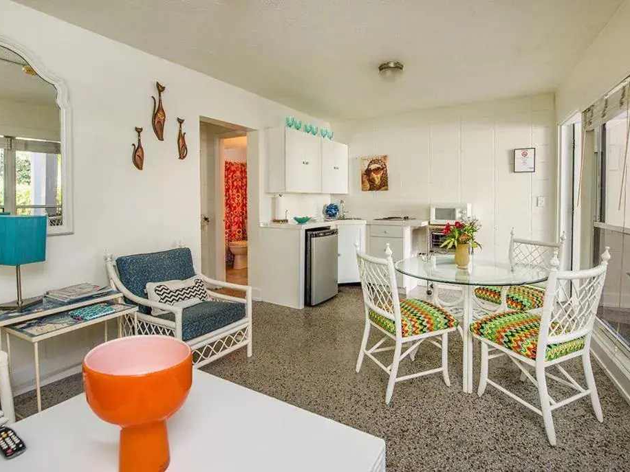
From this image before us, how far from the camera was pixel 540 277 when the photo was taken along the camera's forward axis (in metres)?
2.19

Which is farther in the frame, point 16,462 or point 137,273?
point 137,273

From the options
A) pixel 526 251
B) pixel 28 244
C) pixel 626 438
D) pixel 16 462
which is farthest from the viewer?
pixel 526 251

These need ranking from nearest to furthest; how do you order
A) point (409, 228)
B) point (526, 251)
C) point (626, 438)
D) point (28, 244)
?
1. point (626, 438)
2. point (28, 244)
3. point (526, 251)
4. point (409, 228)

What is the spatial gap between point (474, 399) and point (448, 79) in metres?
3.02

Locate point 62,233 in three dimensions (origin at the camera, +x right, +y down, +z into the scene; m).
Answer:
(-1.71, -0.01, 2.65)

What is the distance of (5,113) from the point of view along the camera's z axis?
2.43 m

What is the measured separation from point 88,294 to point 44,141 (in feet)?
3.48

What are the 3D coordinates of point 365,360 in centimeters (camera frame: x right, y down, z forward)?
(39, 94, 278)

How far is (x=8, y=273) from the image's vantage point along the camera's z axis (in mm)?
2451

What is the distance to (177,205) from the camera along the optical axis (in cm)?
346

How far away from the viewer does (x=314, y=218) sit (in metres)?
5.13

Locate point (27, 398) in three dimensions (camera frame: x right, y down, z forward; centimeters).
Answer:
(-177, 101, 242)

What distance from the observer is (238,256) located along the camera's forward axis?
6618 millimetres

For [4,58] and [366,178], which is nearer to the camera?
[4,58]

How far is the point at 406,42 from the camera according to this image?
2.82m

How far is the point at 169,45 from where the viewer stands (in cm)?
300

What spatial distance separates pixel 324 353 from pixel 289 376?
462mm

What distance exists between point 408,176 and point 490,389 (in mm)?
3425

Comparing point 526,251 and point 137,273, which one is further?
point 526,251

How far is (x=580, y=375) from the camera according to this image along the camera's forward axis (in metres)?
2.42

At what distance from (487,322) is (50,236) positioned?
9.39 ft

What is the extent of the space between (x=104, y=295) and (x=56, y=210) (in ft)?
2.24
